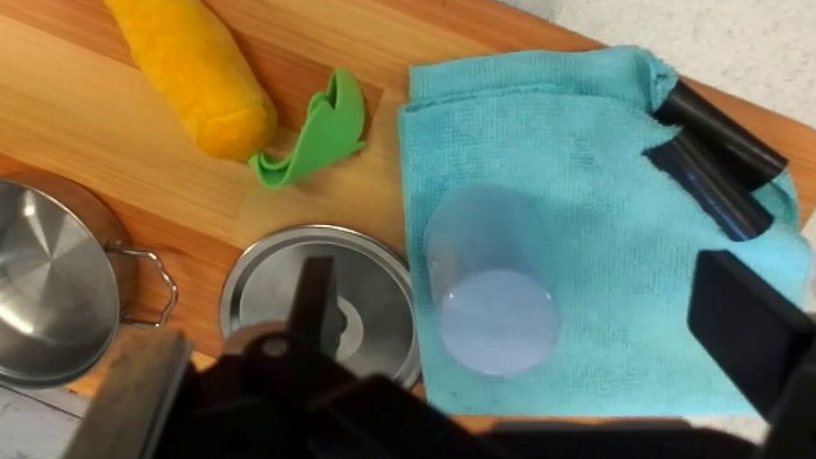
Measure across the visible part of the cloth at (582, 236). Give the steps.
Real size ~ 15.0 cm
Endpoints: (406, 247), (799, 223)
Apparent size = sqrt((799 - 406)**2 + (247 - 223)**2) = 394 px
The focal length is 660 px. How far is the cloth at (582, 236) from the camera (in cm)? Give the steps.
Distance from the camera = focal length * real size / apparent size = 660 * 15.0 / 394 = 25.1 cm
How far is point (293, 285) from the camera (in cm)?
29.8
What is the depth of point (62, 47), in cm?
27.6
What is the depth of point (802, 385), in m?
0.095
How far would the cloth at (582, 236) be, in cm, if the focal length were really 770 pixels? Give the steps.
Distance from the camera = focal length * real size / apparent size = 770 * 15.0 / 394 = 29.3 cm
